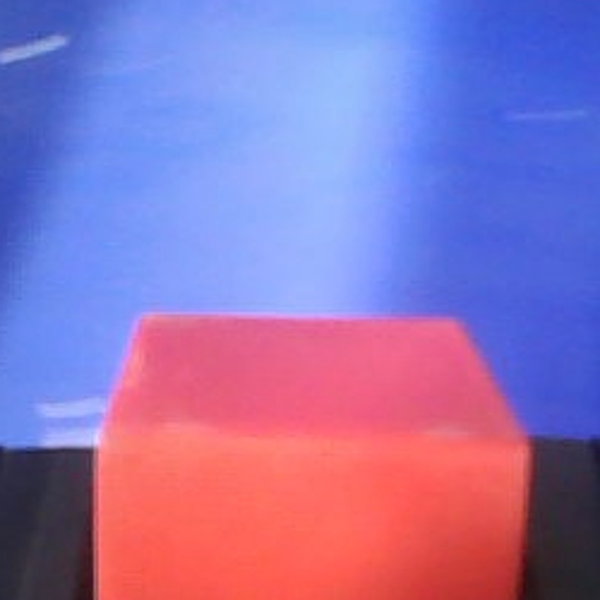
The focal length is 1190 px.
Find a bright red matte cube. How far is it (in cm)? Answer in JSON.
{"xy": [313, 481], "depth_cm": 8.9}
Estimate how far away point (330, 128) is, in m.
0.448
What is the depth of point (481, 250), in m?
0.419
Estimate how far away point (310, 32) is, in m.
0.477
